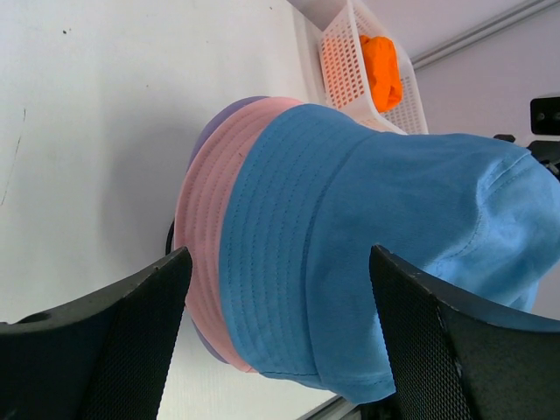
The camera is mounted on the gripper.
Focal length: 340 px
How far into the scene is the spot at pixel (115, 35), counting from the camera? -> Estimated at 349 mm.
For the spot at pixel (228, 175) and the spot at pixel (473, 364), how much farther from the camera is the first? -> The spot at pixel (228, 175) is 143 mm farther back.
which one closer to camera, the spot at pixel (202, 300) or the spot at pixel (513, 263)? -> The nearer one is the spot at pixel (513, 263).
